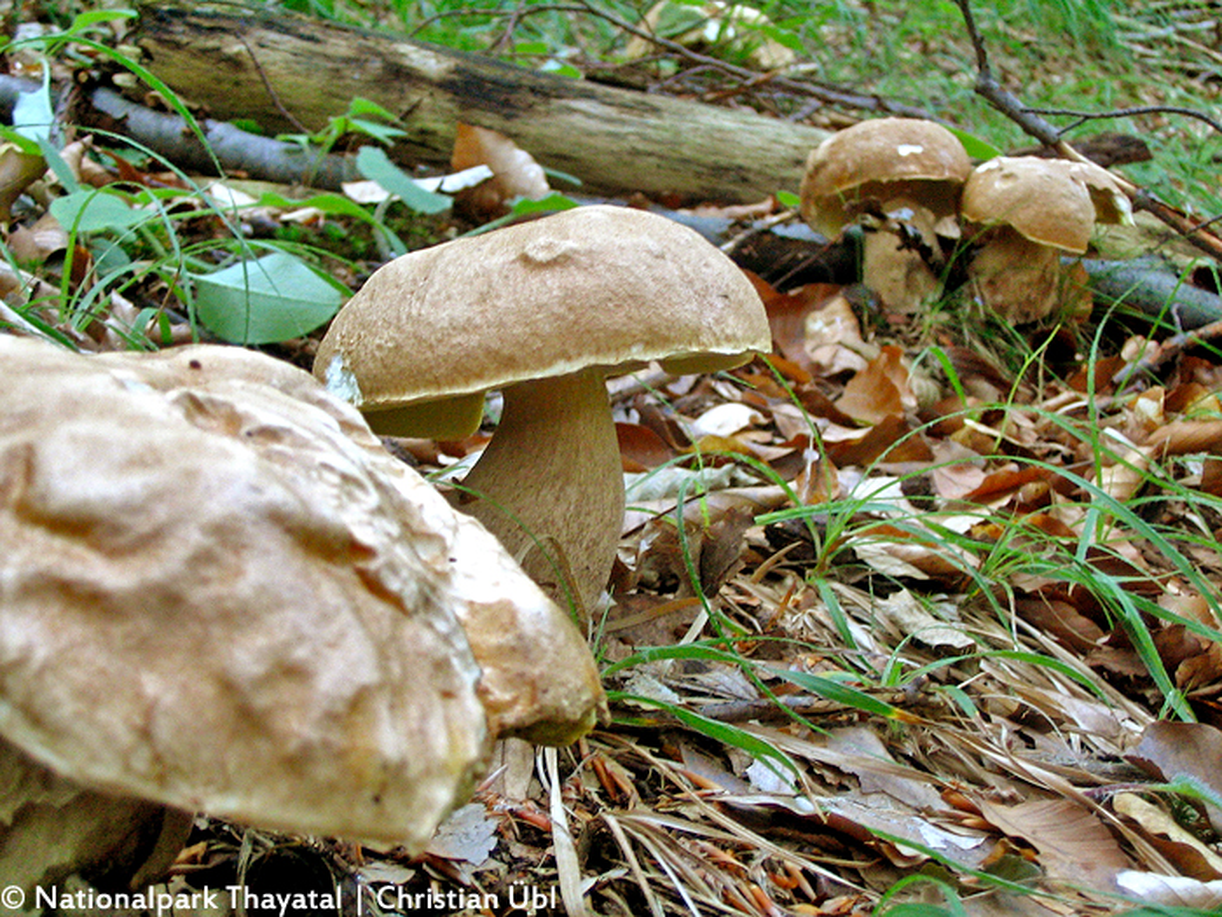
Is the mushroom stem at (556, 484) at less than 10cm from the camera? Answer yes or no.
No

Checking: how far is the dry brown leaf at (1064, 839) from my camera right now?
27.8cm

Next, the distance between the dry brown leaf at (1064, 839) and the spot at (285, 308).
28.6cm

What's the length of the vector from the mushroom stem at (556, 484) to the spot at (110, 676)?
18.4cm

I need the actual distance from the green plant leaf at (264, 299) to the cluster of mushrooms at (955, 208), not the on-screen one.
40.8cm

